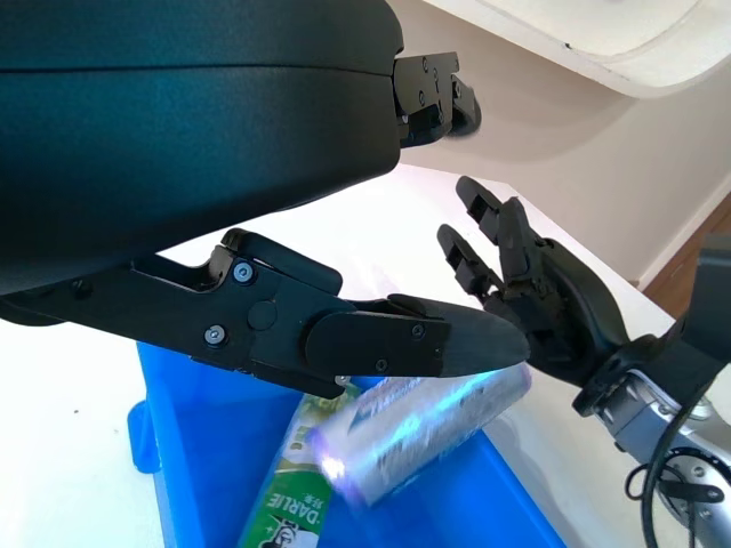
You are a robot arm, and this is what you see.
1. How far does the surface at 27,467 lie from the point of view of this shot? (Unit: mm)
199
2. How far into the scene is the surface at 467,33, counting from the camera? (Unit: mm)
583
3. The surface at 79,336 is how far from the camera? (Unit: mm)
257
4. Depth estimate for the surface at 65,454, please. (Unit: mm)
209
5. how far is the surface at 27,467 from the surface at 65,454 in real life
(Unit: mm)
14
6. Looking at this photo, is the surface at 78,446 farther from the camera than the surface at 106,348?
nope
